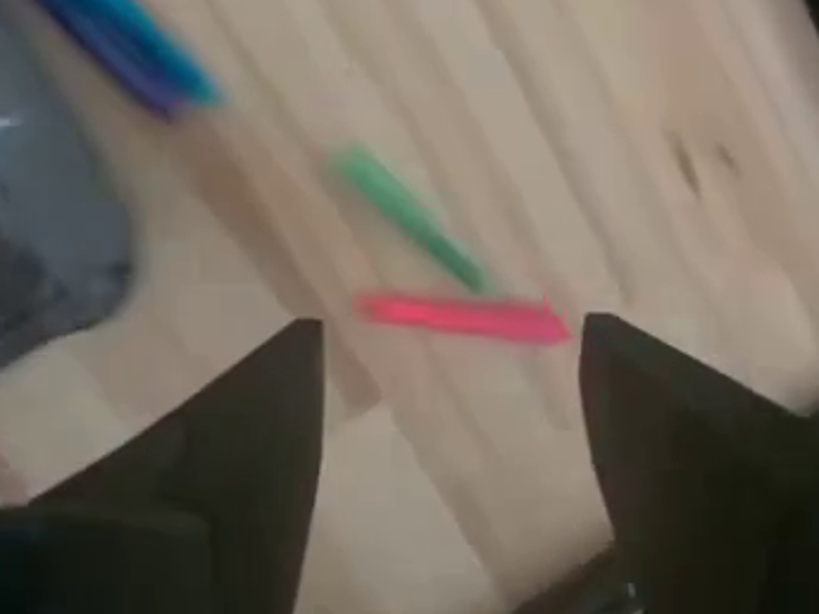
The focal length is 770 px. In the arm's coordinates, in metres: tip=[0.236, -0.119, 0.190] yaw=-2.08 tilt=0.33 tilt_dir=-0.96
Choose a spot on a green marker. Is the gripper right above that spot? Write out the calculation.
Green marker: at (355, 165)
Spot straight below the gripper: (335, 227)
Offset right in the picture ≈ 0.009 m
Offset up in the picture ≈ 0.025 m
Picture right, in the arm's axes = (cos(yaw), sin(yaw)) = (cos(-2.08), sin(-2.08)) = (-0.487, -0.873)
Picture up, in the arm's axes = (-sin(yaw), cos(yaw)) = (0.873, -0.487)
Move = offset right × picture right + offset up × picture up = 0.009 × (-0.487, -0.873) + 0.025 × (0.873, -0.487) = (0.017, -0.020) m
Target = tip + move = (0.236, -0.119) + (0.017, -0.020) = (0.253, -0.139) m
Distance to move = √(0.017² + (-0.020)²) = 0.026 m
Lined up (within 0.02 m)? 0.026 ≥ 0.02, so no
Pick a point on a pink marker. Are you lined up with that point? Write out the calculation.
Pink marker: at (503, 320)
Spot straight below the gripper: (335, 227)
Offset right in the picture ≈ 0.073 m
Offset up in the picture ≈ -0.041 m
Picture right, in the arm's axes = (cos(yaw), sin(yaw)) = (cos(-2.08), sin(-2.08)) = (-0.487, -0.873)
Picture up, in the arm's axes = (-sin(yaw), cos(yaw)) = (0.873, -0.487)
Move = offset right × picture right + offset up × picture up = 0.073 × (-0.487, -0.873) + (-0.041) × (0.873, -0.487) = (-0.071, -0.044) m
Target = tip + move = (0.236, -0.119) + (-0.071, -0.044) = (0.165, -0.163) m
Distance to move = √((-0.071)² + (-0.044)²) = 0.084 m
Lined up (within 0.02 m)? 0.084 ≥ 0.02, so no
